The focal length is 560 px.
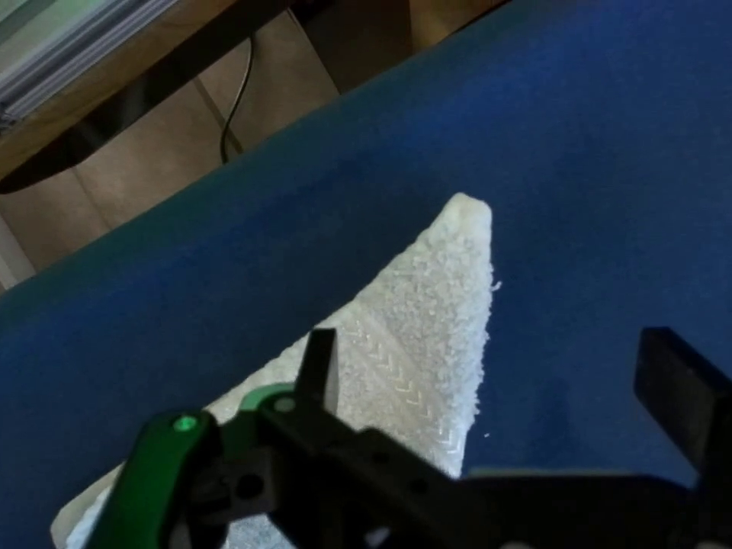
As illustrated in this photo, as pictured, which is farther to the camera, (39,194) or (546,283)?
(39,194)

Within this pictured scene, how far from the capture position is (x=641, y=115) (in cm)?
21.2

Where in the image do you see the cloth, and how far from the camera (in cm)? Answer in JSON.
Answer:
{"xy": [427, 328], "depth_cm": 20.1}

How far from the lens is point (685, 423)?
0.437 feet

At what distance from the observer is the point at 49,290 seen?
22.6 cm

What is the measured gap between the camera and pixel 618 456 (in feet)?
0.68

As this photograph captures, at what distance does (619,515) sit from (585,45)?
0.18 metres

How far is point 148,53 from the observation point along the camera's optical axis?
32.6 cm

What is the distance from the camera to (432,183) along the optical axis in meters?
0.22

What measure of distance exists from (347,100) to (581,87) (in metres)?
0.09

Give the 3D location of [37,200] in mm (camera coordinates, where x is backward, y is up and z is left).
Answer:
(-1131, 147, 648)

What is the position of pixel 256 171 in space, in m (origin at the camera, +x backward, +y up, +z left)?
(-0.220, 0.040, 0.042)

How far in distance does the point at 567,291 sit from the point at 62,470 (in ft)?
0.70

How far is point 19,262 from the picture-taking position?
1.13m

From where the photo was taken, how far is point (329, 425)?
0.11 metres

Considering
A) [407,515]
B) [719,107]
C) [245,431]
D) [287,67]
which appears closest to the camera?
[407,515]

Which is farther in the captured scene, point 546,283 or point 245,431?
point 546,283

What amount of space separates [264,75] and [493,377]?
3.208ft
